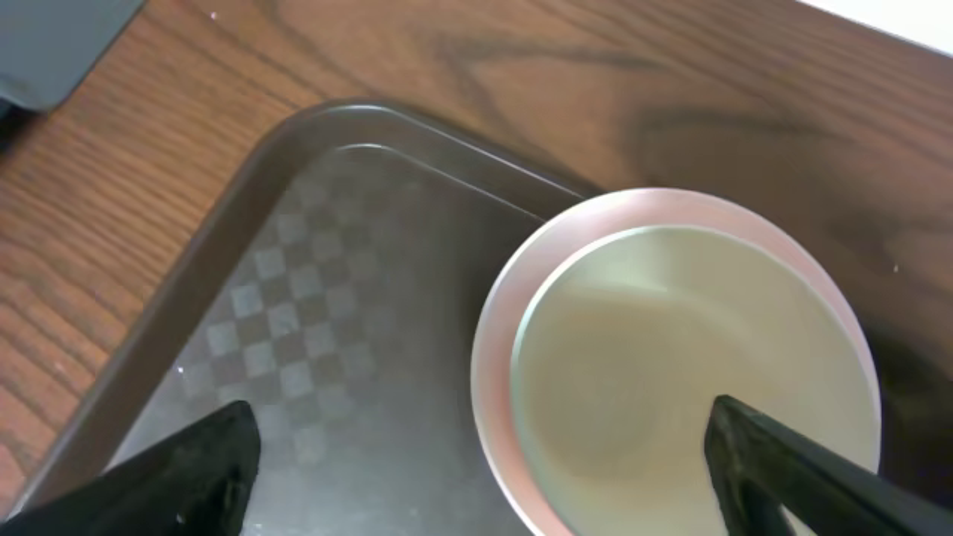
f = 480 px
Hey, is the small cup-like bowl seen at (x=673, y=320) within 19 cm of your fingertips right now? Return a boolean. True
In which direction and by how much should the end effector translate sideways to align with the dark brown serving tray seen at (x=308, y=319), in centimeters? My estimate is 6.7 cm to the left.
Forward gap along the gripper's pointing direction between gripper tips and the dark brown serving tray seen at (x=308, y=319), in centimeters? The dark brown serving tray seen at (x=308, y=319) is 9.7 cm ahead.
